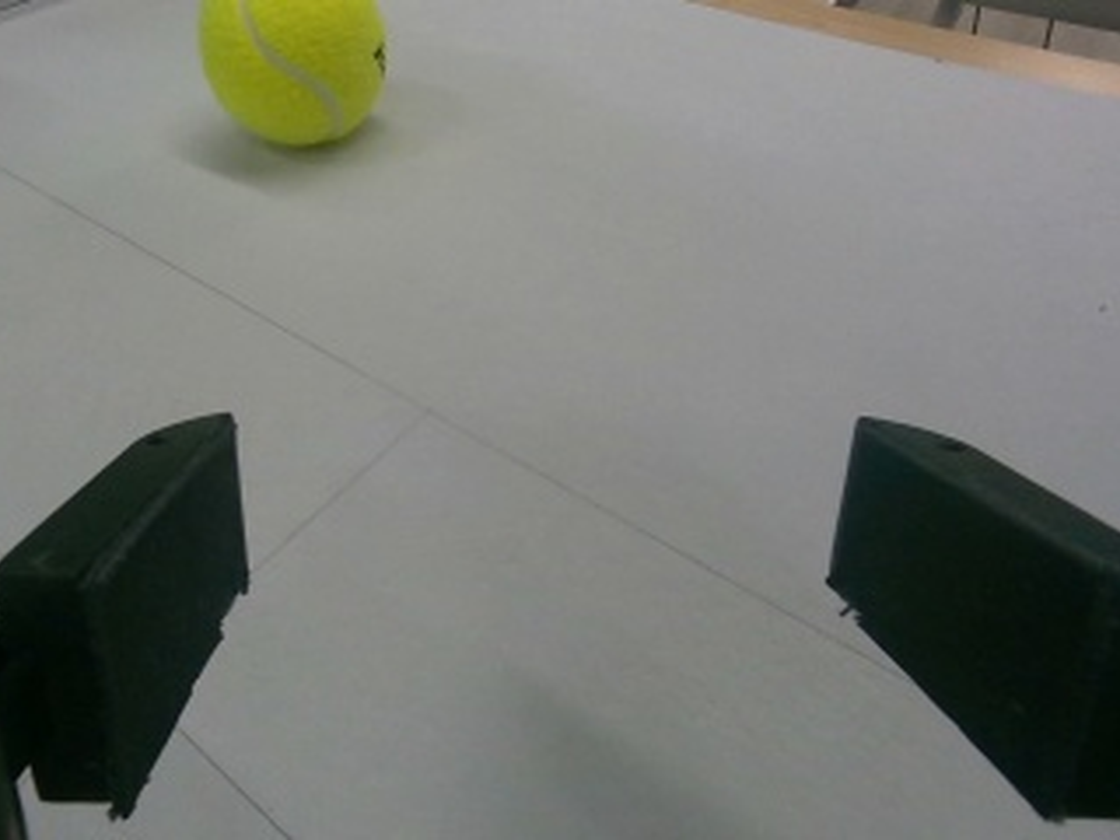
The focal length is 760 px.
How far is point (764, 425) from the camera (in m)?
0.195
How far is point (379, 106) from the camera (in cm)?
31.5
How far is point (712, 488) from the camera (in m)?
0.182
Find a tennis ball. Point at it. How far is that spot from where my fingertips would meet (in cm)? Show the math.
Where the fingertips would meet: pixel (527, 463), depth ≈ 11.2 cm
Tennis ball: pixel (292, 50), depth ≈ 24.9 cm
Ahead = object depth − fingertip depth = 24.9 − 11.2 = 13.7 cm
Right of the fingertips ≈ -6.6 cm
Down from the fingertips ≈ -12.8 cm
Straight-line distance = √(ahead² + right² + down²) = √(13.7² + (-6.6)² + (-12.8)²) = 19.9 cm
